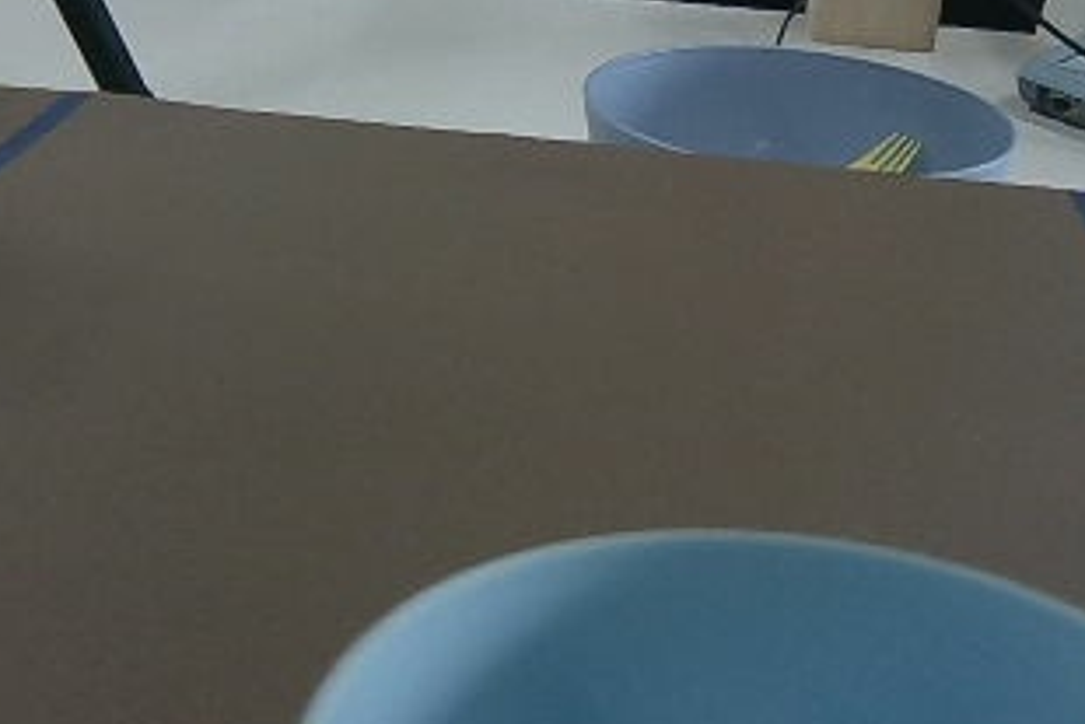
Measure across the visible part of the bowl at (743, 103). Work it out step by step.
True size ≈ 19.7 cm
Edges: (585, 86), (1014, 126)
Apparent size = √((1014 − 585)² + (126 − 86)²) = 431 px
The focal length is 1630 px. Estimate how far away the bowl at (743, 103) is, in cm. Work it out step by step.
Depth = focal length × true size / apparent size = 1630 × 19.7 / 431 = 74.5 cm
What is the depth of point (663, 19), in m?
1.256
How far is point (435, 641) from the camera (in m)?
0.181
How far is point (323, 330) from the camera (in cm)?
46.9
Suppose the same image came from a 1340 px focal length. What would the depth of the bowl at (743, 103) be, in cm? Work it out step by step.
Depth = focal length × true size / apparent size = 1340 × 19.7 / 431 = 61.2 cm
